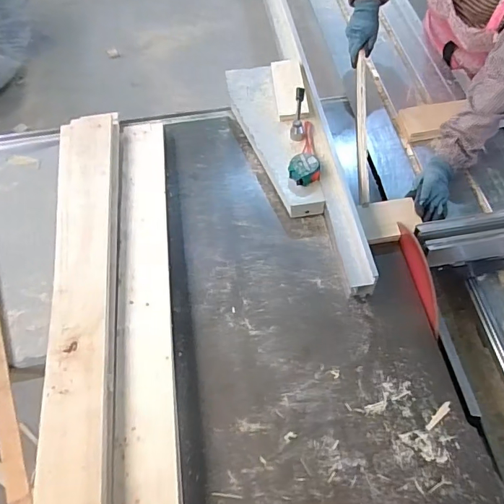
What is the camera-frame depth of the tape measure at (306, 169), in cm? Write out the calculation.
Opposite edges: (303, 152), (303, 186)
Actual size across the line of sight ≈ 7.0 cm
Apparent size = 186 − 152 = 34 px
Focal length ≈ 440 px
Distance = focal length × actual size / apparent size = 440 × 7.0 / 34 = 90.6 cm
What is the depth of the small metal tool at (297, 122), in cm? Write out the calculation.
Opposite edges: (297, 87), (297, 141)
Actual size across the line of sight ≈ 11.9 cm
Apparent size = 141 − 87 = 54 px
Distance = focal length × actual size / apparent size = 440 × 11.9 / 54 = 97.0 cm
